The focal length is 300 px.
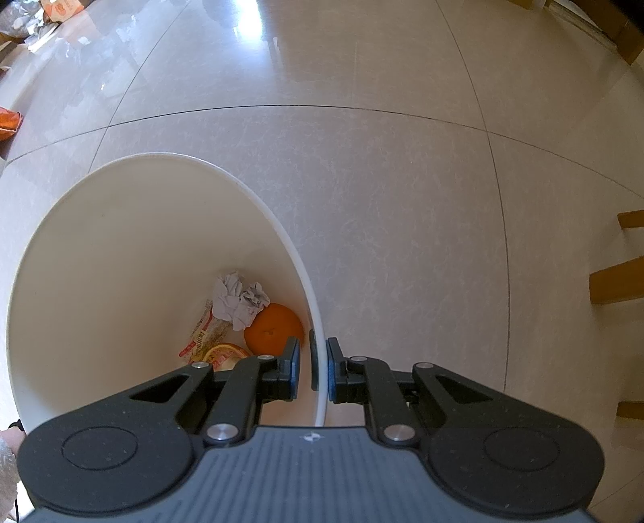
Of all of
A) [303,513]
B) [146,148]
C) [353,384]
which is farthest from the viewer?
[146,148]

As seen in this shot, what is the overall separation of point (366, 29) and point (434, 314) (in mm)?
622

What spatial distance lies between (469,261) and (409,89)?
1.079 feet

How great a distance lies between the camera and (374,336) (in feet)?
1.189

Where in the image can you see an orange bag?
(7, 120)

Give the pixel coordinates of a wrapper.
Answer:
(201,334)

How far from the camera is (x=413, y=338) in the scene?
0.361 meters

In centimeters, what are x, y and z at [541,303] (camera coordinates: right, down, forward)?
(32.8, 4.3, 36.8)

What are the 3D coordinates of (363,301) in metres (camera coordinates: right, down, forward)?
(0.046, 0.033, 0.372)

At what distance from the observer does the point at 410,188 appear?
0.406 m

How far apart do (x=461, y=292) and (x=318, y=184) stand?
0.246 metres

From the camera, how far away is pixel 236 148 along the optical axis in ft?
1.396

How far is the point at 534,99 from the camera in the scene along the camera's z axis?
0.462 metres

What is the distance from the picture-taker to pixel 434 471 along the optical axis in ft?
0.149

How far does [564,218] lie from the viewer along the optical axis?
398 mm

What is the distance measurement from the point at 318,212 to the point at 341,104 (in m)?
0.209

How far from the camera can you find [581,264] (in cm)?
38.0

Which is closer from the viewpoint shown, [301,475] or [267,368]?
[301,475]
